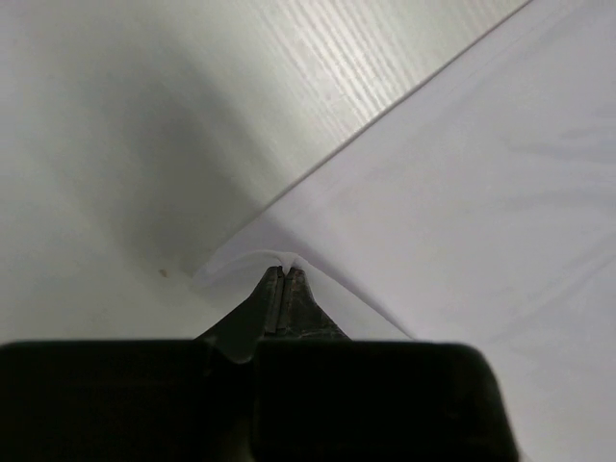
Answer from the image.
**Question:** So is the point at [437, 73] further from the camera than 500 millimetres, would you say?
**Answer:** nope

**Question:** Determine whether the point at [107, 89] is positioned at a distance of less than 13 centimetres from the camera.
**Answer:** nope

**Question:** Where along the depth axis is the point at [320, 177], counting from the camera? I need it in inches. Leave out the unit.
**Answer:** 8.1

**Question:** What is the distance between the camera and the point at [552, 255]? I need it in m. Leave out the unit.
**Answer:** 0.245

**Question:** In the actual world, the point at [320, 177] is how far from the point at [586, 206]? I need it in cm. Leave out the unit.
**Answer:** 17.0

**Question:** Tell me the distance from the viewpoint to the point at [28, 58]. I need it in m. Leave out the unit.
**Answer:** 0.170

